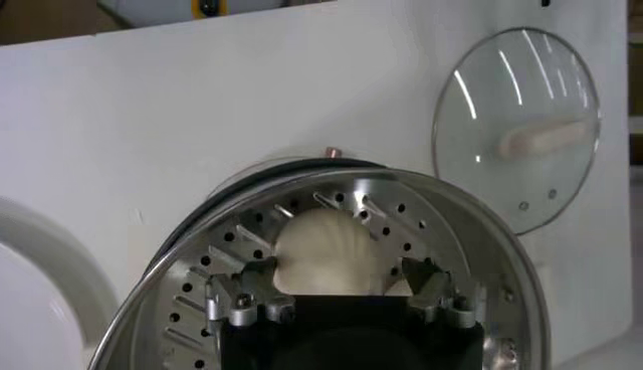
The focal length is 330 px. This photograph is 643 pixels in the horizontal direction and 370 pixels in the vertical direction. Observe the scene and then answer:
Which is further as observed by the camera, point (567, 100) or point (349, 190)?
point (567, 100)

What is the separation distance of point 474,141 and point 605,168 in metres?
0.254

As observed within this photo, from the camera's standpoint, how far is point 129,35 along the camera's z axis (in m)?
0.327

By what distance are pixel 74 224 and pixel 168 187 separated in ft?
0.320

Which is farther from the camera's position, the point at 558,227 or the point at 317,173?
the point at 558,227

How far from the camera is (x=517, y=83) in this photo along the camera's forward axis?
0.451 m

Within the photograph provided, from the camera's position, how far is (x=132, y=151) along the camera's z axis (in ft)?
1.115

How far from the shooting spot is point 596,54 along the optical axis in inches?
18.85

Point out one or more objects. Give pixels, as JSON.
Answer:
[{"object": "baozi", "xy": [327, 251]}, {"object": "steamer", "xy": [482, 241]}]

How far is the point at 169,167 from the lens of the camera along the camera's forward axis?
13.83 inches

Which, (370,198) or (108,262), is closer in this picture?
(370,198)

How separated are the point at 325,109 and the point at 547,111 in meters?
0.331

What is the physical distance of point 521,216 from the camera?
0.484m

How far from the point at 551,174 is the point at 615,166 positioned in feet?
0.437

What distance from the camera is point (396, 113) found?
41.1cm

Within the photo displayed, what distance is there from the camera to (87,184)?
333 mm

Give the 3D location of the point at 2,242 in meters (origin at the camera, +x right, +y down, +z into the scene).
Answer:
(-0.292, 0.051, 0.296)

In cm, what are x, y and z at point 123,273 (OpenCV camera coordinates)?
(-21.9, 9.5, 35.3)
